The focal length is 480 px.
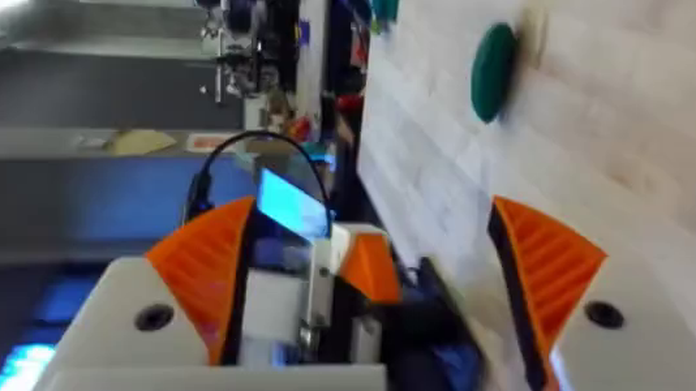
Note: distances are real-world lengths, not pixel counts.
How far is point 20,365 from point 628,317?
10.372 ft

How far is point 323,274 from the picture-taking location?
0.402 m

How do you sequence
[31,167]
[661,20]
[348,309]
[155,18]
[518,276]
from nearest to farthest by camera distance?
[518,276] → [661,20] → [348,309] → [31,167] → [155,18]

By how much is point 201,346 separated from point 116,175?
3.296 metres

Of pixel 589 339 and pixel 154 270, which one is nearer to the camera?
pixel 589 339

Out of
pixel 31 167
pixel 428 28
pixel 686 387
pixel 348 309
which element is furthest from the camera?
pixel 31 167

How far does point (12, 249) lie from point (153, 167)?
1.015m

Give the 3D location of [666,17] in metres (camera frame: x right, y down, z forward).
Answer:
(0.192, -0.107, 0.276)

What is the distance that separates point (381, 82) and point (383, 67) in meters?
0.033

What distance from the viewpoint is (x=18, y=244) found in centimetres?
310.0

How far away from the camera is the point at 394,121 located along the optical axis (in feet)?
2.721

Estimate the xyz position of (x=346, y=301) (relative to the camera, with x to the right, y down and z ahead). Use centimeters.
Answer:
(-0.1, 8.9, 40.4)

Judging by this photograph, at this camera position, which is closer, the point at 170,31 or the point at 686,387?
the point at 686,387

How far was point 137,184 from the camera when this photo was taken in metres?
3.118

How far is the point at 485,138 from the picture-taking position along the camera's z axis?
0.502 meters

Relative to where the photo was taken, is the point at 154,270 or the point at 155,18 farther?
the point at 155,18

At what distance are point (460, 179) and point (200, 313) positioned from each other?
47.7cm

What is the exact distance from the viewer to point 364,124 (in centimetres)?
105.5

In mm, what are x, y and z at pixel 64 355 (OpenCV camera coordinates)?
(-62, 35, 107)

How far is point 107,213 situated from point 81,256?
34.9 centimetres

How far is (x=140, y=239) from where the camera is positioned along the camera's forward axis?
3.248 metres

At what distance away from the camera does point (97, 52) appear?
406.7cm

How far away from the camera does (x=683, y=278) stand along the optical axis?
27.0cm
